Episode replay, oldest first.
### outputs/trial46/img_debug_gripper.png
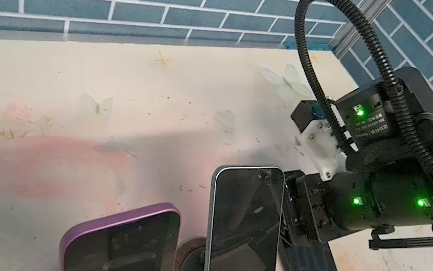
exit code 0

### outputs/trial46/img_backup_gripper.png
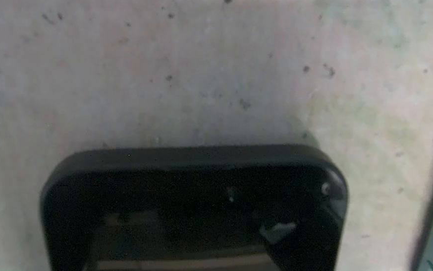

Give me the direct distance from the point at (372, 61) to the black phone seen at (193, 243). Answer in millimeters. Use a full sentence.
The straight-line distance between the point at (372, 61) and the black phone seen at (193, 243) is 57 millimetres.
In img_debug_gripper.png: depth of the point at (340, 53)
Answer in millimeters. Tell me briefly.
The point at (340, 53) sits 803 millimetres from the camera.
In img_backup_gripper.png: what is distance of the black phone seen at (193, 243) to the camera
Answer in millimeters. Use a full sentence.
Measured from the camera, the black phone seen at (193, 243) is 82 millimetres away.
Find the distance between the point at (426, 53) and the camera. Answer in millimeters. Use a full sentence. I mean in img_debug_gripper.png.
The camera is separated from the point at (426, 53) by 670 millimetres.
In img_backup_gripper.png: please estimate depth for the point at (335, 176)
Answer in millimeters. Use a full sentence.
The picture puts the point at (335, 176) at a depth of 80 millimetres.
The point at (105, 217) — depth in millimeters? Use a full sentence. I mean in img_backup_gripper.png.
The picture puts the point at (105, 217) at a depth of 77 millimetres.
